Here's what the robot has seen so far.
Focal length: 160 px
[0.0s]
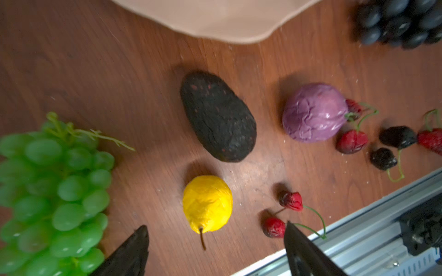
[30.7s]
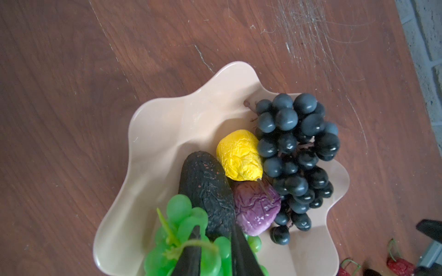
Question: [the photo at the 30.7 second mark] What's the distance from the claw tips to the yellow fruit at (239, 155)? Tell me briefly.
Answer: About 8 cm from the yellow fruit at (239, 155).

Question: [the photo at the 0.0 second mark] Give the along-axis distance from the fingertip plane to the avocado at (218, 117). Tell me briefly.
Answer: The avocado at (218, 117): 6 cm.

